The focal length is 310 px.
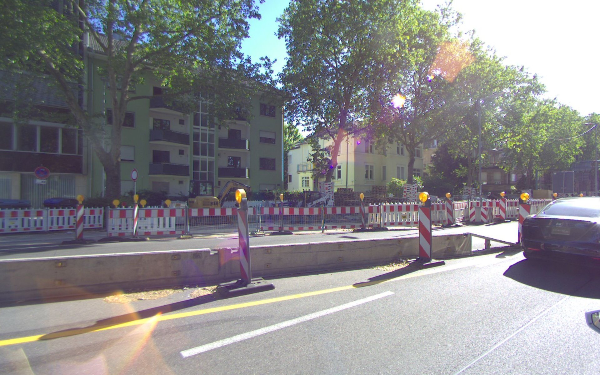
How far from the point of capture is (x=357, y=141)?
42.3m

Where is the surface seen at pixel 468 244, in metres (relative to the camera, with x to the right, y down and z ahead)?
(4.57, 1.46, 8.46)

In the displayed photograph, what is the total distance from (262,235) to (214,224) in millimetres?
6432

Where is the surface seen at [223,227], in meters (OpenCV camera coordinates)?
(-3.67, 1.68, 14.41)

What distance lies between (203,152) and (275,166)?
7712 millimetres

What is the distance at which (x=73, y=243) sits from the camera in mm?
8966

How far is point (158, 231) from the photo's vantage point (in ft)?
35.4

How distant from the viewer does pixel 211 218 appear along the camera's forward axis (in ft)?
61.2

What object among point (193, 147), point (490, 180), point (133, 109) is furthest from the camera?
point (490, 180)

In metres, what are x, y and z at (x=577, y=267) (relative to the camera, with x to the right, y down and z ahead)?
(5.44, 1.47, 6.08)

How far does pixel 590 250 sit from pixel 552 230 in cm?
59

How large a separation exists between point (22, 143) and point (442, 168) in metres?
49.6

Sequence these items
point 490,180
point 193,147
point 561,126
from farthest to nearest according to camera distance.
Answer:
point 490,180 > point 561,126 > point 193,147

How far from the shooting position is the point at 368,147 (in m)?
44.8

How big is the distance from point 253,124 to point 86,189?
52.2 ft

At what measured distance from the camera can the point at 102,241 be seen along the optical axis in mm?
9513

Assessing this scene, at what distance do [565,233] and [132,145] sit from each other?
2801 cm

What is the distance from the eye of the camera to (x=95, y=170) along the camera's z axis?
24133mm

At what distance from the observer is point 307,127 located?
3121 cm

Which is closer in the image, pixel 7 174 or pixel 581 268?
pixel 581 268

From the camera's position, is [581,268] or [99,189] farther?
[99,189]

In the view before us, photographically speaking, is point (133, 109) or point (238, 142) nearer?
point (133, 109)

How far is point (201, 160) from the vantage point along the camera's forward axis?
1211 inches
